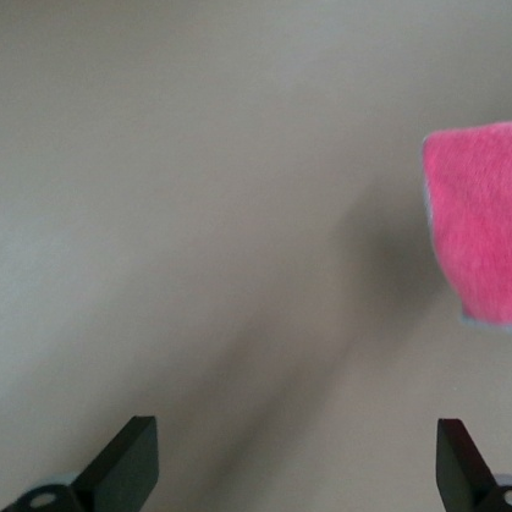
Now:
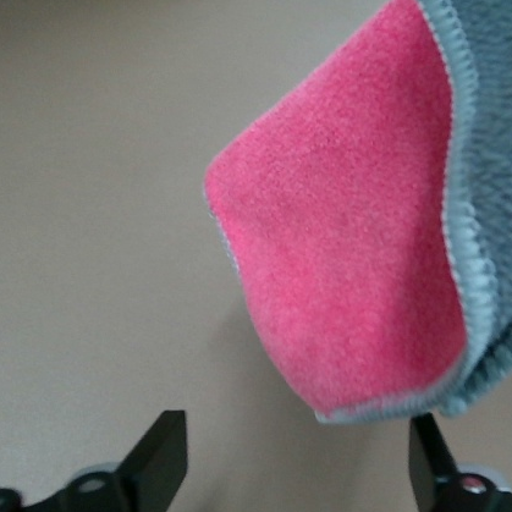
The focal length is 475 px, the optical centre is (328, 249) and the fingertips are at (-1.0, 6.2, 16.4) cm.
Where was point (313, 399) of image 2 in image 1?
[495, 316]
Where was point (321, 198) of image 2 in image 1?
out of view
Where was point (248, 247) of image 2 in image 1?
[447, 206]
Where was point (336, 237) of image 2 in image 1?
out of view
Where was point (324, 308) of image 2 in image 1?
out of view
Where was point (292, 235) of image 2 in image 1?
[492, 214]
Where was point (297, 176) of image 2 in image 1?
out of view
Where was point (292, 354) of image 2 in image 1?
[484, 287]
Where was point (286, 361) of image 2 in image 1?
[476, 288]
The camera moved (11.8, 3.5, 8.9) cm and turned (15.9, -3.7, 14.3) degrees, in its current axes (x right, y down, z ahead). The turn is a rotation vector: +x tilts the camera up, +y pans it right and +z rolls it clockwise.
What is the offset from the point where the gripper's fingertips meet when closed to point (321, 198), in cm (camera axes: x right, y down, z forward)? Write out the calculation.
Match in image 1: out of view, so can't triangulate
Depth ≈ 15.4 cm
Right of the camera = (x − centre x) × depth / focal length = (321 − 328) × 15.4 / 475 = -0.2 cm
Down from the camera = (y − centre y) × depth / focal length = (198 − 249) × 15.4 / 475 = -1.7 cm
Offset = (right, down, depth) − fingertips = (-0.2, -1.7, 15.4) − (-1.0, 6.2, 16.4) = (0.8, -7.9, -1.0) cm
Would closing now pinch that exact spot? no
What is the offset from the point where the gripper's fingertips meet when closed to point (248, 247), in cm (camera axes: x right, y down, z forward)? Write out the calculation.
Match in image 1: (447, 206)
Lens distortion: small
Corrected for the turn = (447, 206) rotated by (-15.9, 3.7, -14.3) degrees = (483, 305)
Disparity in x = 483 − 248 = 235 px
Pixels from centre = 483 − 328 = 155 px
Depth = (focal length × move right − pixels from centre × move ahead) / disparity = (475 × 11.8 − 155 × 8.9) / 235 = (5605 − 1379.5) / 235 = 4225.5 / 235 = 18.0 cm
Right of the camera = (x − centre x) × depth / focal length = (248 − 328) × 18.0 / 475 = -3.0 cm
Down from the camera = (y − centre y) × depth / focal length = (247 − 249) × 18.0 / 475 = -0.1 cm
Offset = (right, down, depth) − fingertips = (-3.0, -0.1, 18.0) − (-1.0, 6.2, 16.4) = (-2.0, -6.3, 1.6) cm
Would closing now pinch that exact spot? no
